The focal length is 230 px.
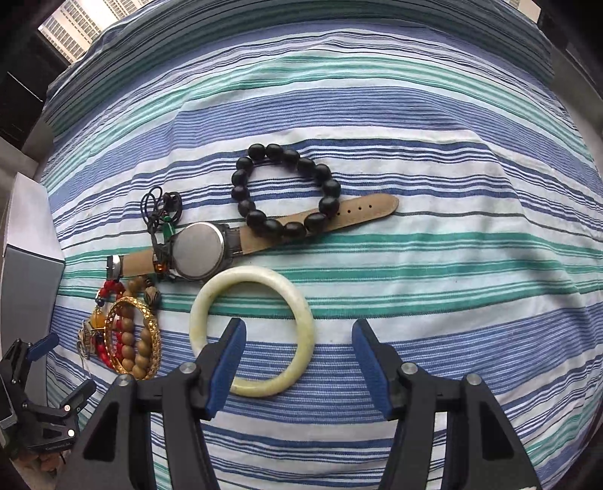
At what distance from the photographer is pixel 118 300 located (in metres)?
0.134

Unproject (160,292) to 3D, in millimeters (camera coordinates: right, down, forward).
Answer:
(-101, 24, 146)

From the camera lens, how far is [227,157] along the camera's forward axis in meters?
0.158

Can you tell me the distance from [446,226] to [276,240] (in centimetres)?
10.8

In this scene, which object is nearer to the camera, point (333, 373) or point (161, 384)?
point (161, 384)

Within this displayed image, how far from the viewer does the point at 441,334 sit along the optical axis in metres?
0.113

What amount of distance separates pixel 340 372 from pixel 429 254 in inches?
3.42

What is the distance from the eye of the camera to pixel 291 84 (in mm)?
166

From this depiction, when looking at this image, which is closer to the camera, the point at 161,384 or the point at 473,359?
the point at 161,384

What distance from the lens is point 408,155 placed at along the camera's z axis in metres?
0.137

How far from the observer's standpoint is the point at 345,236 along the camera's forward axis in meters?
0.134

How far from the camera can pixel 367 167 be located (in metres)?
0.140

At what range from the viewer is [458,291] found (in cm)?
11.6

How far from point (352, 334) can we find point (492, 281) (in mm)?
102

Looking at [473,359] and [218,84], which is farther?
[218,84]

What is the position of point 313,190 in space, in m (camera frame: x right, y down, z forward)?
(0.009, -0.044, 0.143)

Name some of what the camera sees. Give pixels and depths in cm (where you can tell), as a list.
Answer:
- pale jade bangle (301, 301)
- watch (198, 250): 13.6 cm
- cloth (470, 245): 11.9 cm
- black bead bracelet (328, 188)
- small black cord charm (162, 210)

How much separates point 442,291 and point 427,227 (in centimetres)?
4.1
